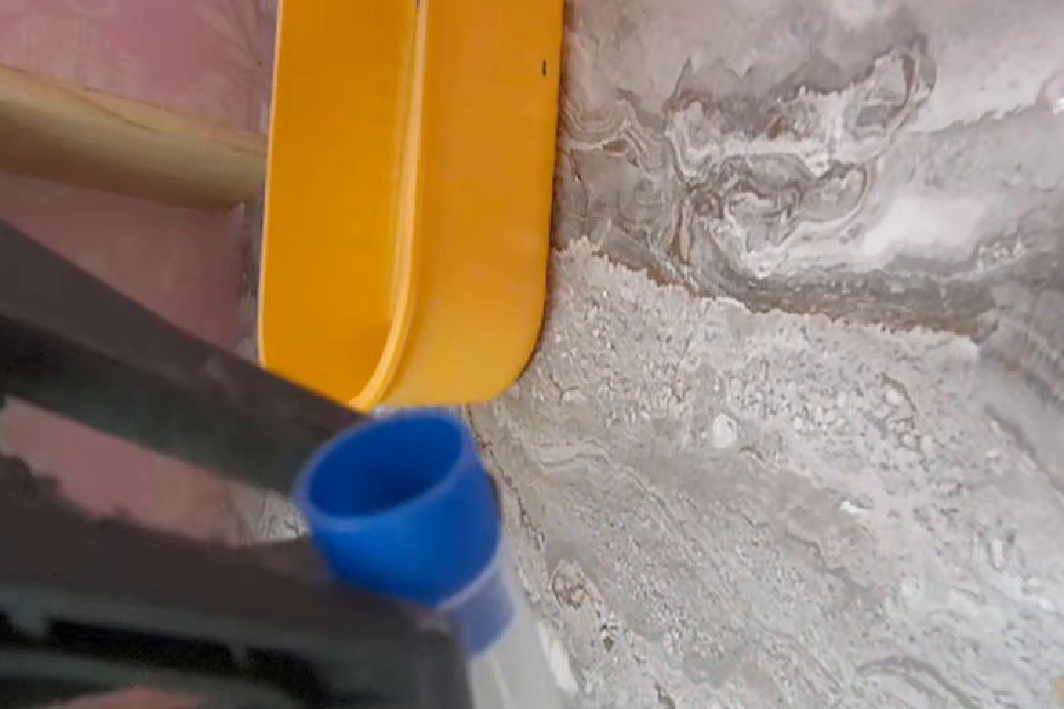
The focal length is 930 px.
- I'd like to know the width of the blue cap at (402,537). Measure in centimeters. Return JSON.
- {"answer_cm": 1.5}
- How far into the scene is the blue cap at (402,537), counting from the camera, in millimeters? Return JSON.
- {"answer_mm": 76}
